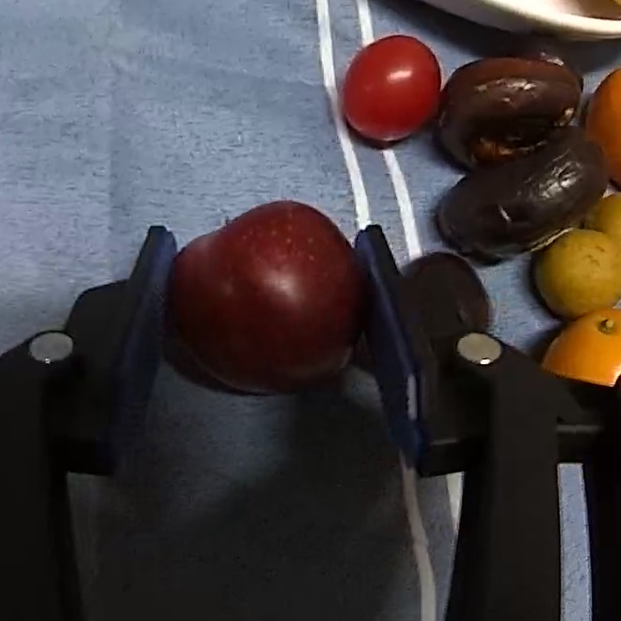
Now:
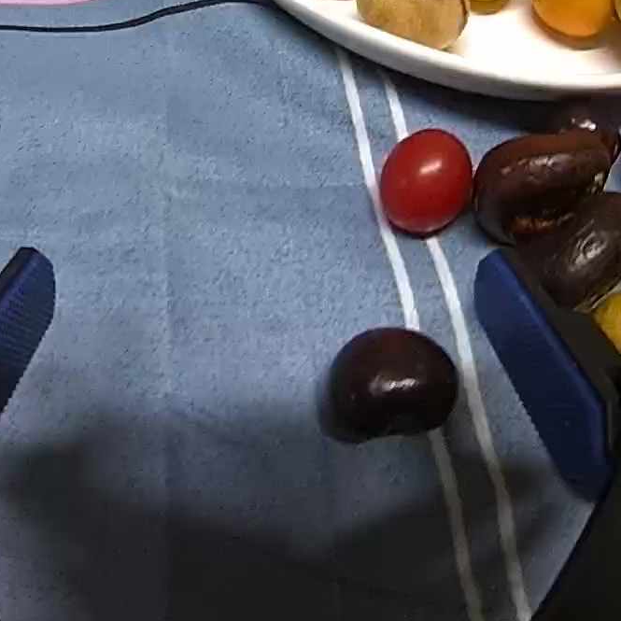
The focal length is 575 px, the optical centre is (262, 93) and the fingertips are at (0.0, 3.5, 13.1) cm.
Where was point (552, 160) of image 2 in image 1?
[529, 85]
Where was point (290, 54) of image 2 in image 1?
out of view
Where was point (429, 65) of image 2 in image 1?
out of view
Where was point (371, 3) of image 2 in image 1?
out of view
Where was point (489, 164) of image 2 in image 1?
[462, 80]
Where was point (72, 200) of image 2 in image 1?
[10, 64]
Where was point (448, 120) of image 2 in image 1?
[419, 32]
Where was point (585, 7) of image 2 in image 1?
out of view
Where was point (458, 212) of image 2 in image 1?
[420, 125]
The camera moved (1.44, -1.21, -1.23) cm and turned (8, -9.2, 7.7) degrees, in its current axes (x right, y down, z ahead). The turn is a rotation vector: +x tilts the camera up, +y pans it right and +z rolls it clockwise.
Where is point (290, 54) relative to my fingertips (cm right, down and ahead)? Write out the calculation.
Same point in image 1: out of view, so can't triangulate
Estimated depth: about 20.3 cm
Right of the camera = (x - centre x) * depth / focal length = (290 - 262) * 20.3 / 575 = 1.0 cm
Down from the camera = (y - centre y) * depth / focal length = (54 - 93) * 20.3 / 575 = -1.4 cm
Offset = (right, down, depth) - fingertips = (1.0, -1.4, 20.3) - (0.0, 3.5, 13.1) = (1.0, -4.9, 7.2) cm
Would the fingertips close on that exact spot? no
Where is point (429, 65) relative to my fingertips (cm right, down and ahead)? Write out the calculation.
Same point in image 1: out of view, so can't triangulate
Estimated depth: about 17.0 cm
Right of the camera: about 5.1 cm
Down from the camera: about -0.8 cm
Offset = (right, down, depth) - fingertips = (5.1, -0.8, 17.0) - (0.0, 3.5, 13.1) = (5.1, -4.3, 3.9) cm
Would the fingertips close on that exact spot? no
